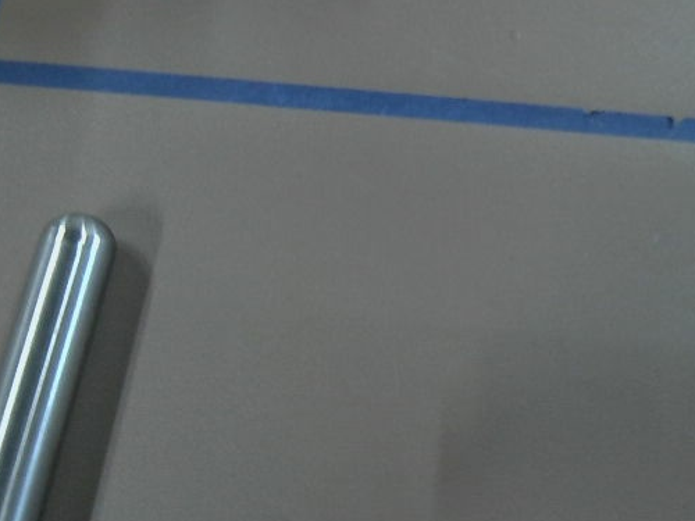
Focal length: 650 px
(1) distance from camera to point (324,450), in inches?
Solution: I'd estimate 8.5 in.
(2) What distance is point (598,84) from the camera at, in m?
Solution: Roughly 0.241 m from the viewpoint.
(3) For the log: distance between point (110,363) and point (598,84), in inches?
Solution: Approximately 8.0 in.
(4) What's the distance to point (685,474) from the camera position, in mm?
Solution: That's 208 mm.
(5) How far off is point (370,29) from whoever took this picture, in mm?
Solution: Close to 251 mm.
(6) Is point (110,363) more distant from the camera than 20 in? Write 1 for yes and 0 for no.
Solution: 0
